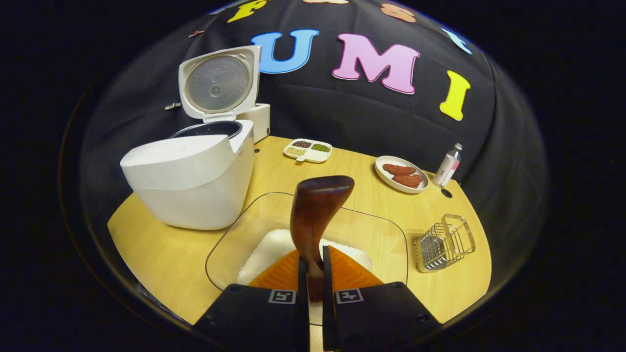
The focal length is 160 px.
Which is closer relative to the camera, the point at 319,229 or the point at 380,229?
the point at 319,229

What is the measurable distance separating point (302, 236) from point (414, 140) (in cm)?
73.1

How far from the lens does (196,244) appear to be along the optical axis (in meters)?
0.204

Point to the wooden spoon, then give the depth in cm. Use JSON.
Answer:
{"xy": [315, 210], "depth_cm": 8.5}

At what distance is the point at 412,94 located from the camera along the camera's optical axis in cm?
47.2

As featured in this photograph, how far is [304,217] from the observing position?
8.8 cm

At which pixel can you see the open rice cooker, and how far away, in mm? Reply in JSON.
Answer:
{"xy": [188, 178], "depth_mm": 147}

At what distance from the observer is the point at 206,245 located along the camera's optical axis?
209mm

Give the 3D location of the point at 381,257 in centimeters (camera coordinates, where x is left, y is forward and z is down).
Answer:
(-12.2, 23.0, 16.1)

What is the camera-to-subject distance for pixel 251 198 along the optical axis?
34.0cm

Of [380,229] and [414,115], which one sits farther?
[414,115]

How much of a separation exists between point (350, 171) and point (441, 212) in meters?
0.325

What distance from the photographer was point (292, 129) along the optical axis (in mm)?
723

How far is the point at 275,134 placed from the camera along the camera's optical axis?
0.765 metres

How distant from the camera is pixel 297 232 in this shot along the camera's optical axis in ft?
0.313

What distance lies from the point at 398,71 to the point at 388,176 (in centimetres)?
51.0

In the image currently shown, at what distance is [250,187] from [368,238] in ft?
0.985

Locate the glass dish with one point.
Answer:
(387, 230)

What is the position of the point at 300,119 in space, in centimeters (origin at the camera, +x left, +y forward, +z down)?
(6.2, 68.2, -31.3)

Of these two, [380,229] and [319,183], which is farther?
[380,229]
